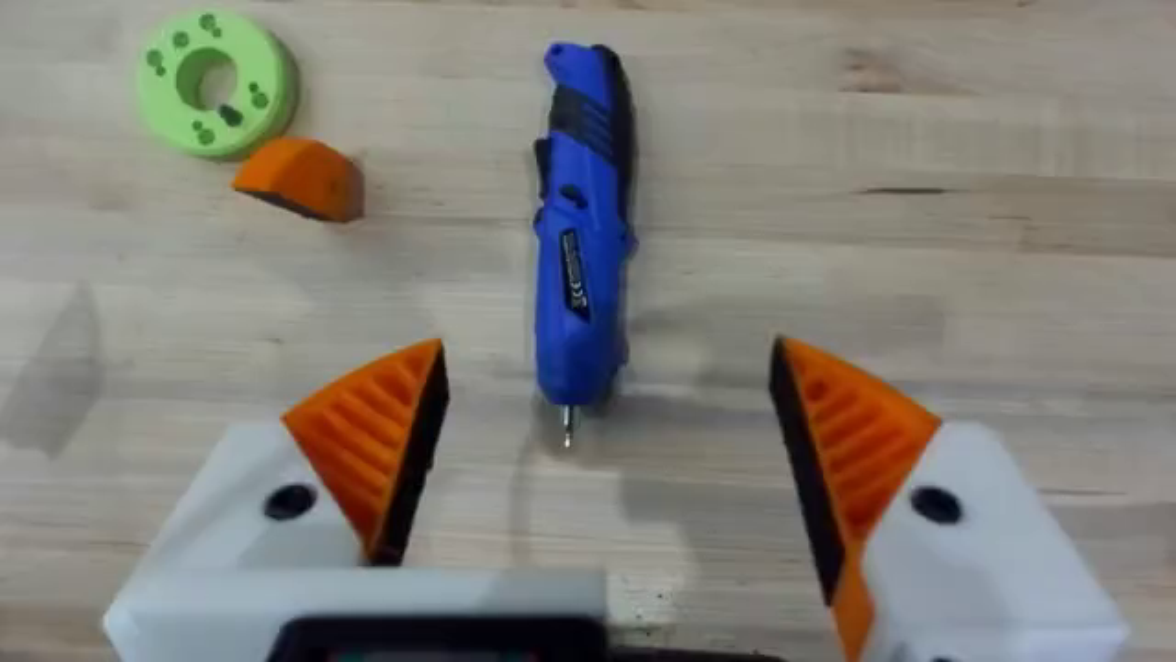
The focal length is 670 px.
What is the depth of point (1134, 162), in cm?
39.1
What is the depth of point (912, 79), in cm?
39.8
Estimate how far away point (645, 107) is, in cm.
40.5
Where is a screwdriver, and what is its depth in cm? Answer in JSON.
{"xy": [585, 155], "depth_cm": 36.8}
